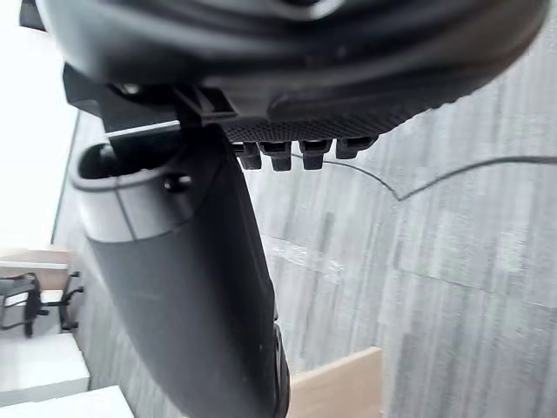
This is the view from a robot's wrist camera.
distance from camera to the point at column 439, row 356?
That's 564 mm.
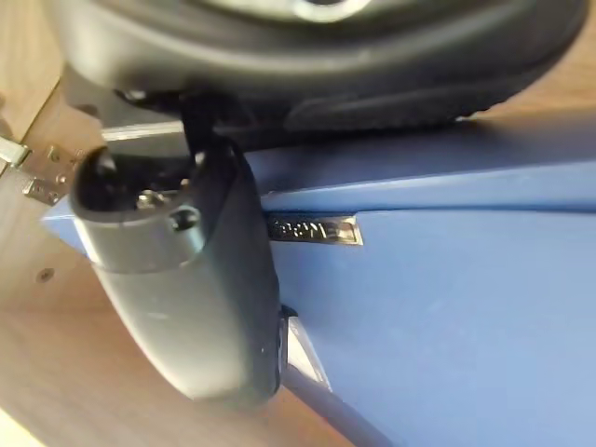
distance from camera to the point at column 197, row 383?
That's 65 mm.
